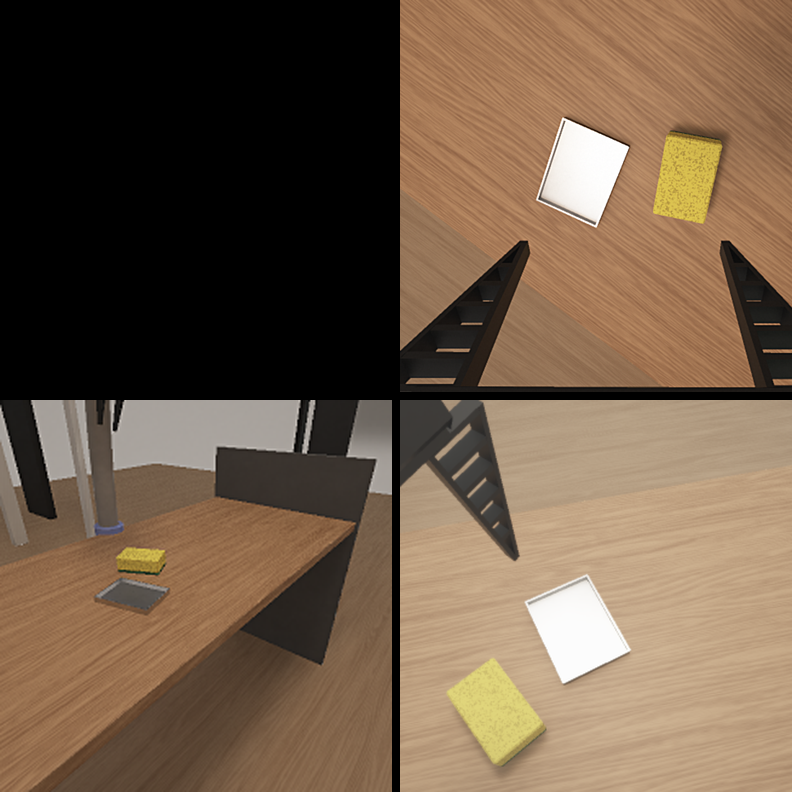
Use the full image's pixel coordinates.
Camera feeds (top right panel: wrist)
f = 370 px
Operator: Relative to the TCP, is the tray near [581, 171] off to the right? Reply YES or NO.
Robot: NO
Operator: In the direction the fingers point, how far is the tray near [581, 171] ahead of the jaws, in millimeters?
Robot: approx. 301 millimeters
